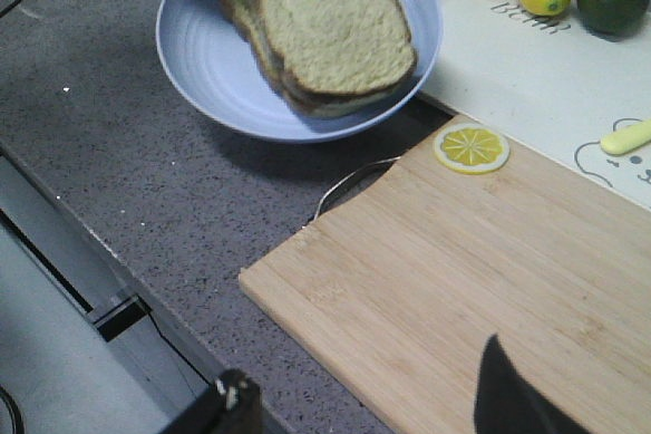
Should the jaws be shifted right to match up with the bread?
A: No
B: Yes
A

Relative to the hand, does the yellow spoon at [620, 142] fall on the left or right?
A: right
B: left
A

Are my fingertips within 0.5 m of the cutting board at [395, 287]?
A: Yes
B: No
A

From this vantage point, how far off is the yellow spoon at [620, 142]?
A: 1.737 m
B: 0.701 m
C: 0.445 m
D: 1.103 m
C

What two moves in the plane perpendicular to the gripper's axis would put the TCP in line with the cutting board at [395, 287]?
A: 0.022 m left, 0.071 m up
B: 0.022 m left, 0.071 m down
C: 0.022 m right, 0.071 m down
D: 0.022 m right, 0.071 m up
C

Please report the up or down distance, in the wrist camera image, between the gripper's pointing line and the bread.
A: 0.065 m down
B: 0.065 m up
B

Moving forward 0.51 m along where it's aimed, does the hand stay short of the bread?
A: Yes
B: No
B

